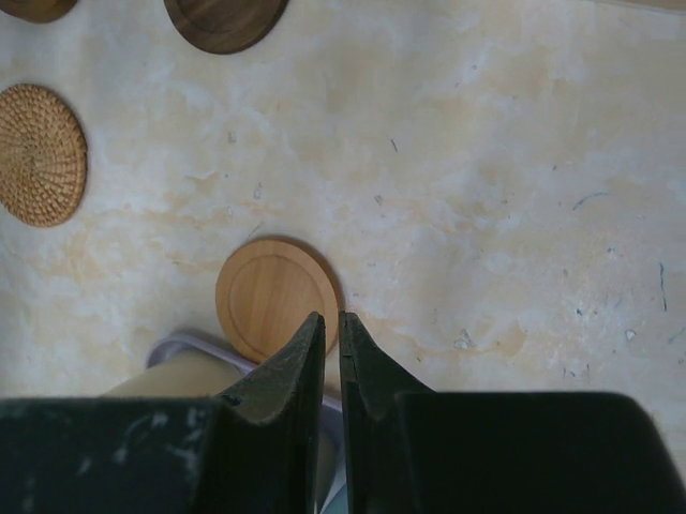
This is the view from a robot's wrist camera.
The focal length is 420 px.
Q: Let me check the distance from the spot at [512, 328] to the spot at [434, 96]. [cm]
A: About 13.2 centimeters apart.
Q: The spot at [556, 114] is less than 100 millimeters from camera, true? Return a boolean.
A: False
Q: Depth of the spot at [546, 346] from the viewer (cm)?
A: The spot at [546, 346] sits about 22.5 centimeters away.
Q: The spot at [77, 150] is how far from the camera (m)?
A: Around 0.303 meters.
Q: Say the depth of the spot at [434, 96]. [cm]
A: About 22.2 centimeters from the camera.
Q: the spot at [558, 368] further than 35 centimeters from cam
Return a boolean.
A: False
